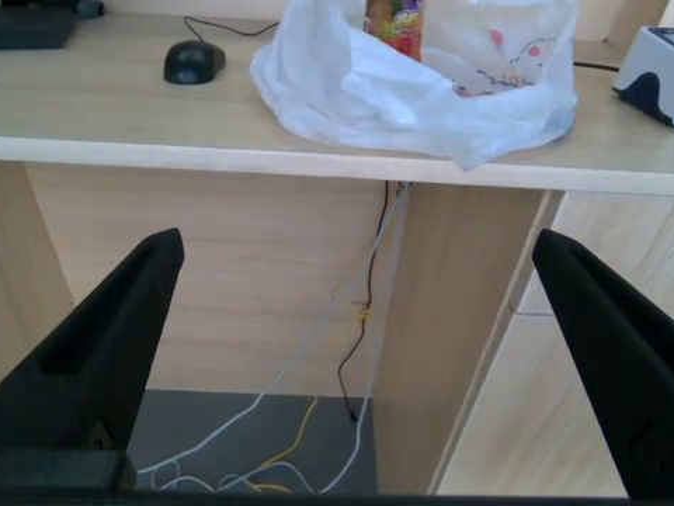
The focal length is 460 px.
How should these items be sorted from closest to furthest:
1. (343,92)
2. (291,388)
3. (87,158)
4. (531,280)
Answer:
(343,92) < (87,158) < (531,280) < (291,388)

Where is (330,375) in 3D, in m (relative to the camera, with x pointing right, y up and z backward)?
(-0.016, -0.336, -1.240)

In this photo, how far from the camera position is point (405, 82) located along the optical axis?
276mm

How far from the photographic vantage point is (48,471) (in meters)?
0.06

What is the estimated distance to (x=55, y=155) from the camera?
33.6cm

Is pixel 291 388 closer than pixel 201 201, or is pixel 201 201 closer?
pixel 201 201

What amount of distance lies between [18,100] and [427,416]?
0.65m

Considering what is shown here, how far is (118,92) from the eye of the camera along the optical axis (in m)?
0.44

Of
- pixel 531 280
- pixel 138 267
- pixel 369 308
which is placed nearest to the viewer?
pixel 138 267

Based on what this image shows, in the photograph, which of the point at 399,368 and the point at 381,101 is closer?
the point at 381,101

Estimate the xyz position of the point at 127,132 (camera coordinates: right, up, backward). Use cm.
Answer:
(-16.4, 9.3, -35.5)

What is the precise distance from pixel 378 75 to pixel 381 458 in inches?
40.00

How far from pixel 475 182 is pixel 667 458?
28.7 cm

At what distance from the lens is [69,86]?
440 millimetres

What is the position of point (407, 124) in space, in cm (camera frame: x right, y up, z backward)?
(4.6, 8.2, -29.7)

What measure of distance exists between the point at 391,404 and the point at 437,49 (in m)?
0.73

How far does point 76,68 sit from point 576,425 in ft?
2.35

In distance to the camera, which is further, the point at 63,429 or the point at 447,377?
the point at 447,377

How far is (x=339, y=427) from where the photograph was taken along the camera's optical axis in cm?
121.1

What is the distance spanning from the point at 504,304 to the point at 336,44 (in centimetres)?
30.2

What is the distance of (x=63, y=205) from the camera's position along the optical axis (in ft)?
3.04

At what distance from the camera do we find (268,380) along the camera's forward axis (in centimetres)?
125.7

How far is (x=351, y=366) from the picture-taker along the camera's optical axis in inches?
47.94
